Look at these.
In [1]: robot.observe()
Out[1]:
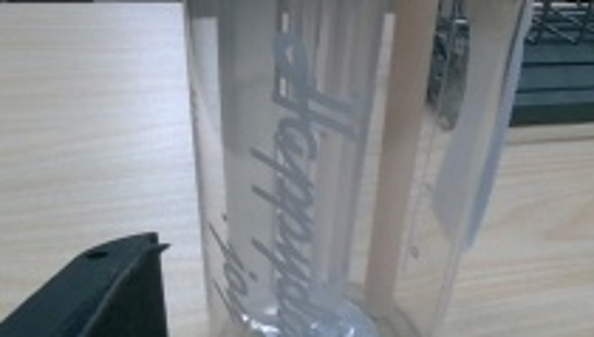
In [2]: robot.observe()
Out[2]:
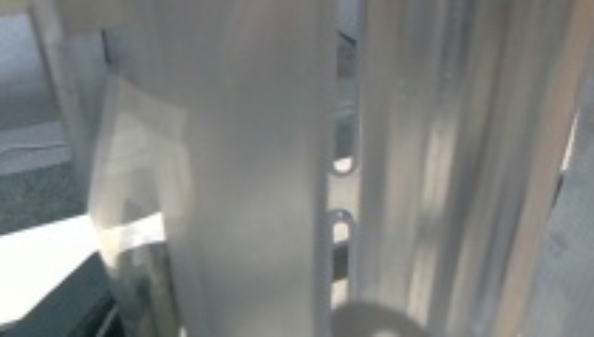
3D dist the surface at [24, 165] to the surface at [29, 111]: 23.8 centimeters
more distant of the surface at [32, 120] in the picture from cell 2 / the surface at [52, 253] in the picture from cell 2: the surface at [32, 120] in the picture from cell 2
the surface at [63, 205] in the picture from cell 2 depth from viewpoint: 133.1 centimeters
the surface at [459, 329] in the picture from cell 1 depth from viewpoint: 20.7 centimeters
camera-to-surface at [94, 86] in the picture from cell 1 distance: 36.9 centimeters
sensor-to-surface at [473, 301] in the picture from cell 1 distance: 22.0 centimeters
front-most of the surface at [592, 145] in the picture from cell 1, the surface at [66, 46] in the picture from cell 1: the surface at [592, 145] in the picture from cell 1
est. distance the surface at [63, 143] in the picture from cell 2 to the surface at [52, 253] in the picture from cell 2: 130.1 centimeters
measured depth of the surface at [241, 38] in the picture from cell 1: 11.5 centimeters
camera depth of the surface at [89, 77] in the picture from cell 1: 37.9 centimeters
